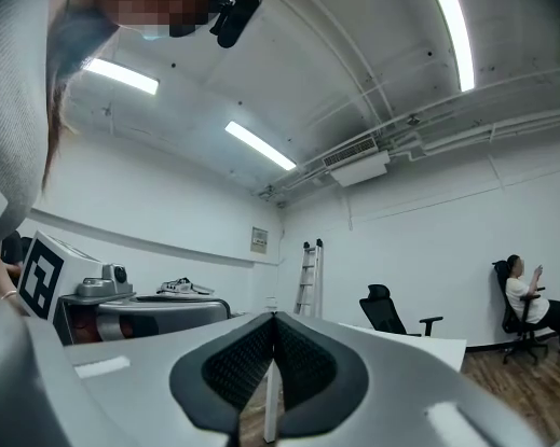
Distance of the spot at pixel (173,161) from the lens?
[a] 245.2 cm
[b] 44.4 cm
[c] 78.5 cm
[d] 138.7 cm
a
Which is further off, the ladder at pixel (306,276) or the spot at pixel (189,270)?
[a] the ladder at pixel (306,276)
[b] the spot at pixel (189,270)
a
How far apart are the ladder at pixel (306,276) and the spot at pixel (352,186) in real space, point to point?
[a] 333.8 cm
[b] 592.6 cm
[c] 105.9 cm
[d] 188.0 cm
d
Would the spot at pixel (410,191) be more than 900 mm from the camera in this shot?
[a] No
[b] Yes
b
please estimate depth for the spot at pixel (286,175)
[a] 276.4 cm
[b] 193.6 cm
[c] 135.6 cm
a
